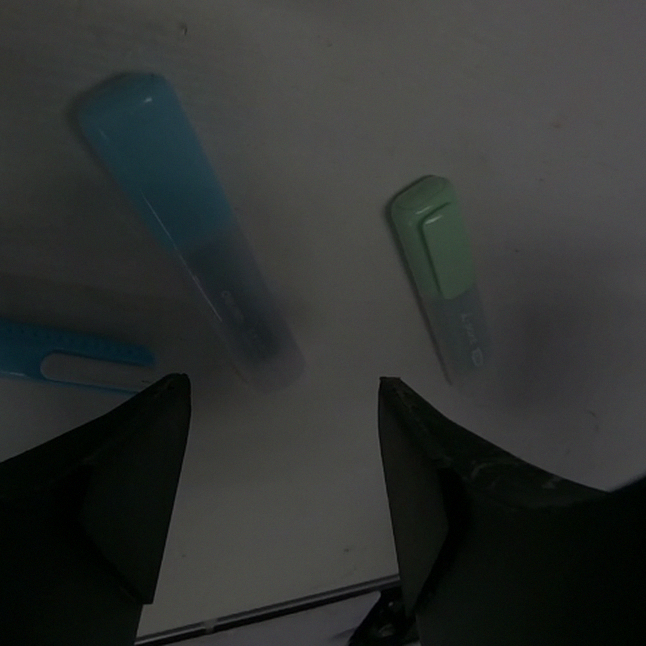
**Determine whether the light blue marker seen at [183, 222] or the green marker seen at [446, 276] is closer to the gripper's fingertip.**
the light blue marker

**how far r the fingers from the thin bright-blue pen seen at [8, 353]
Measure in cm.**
7.9 centimeters

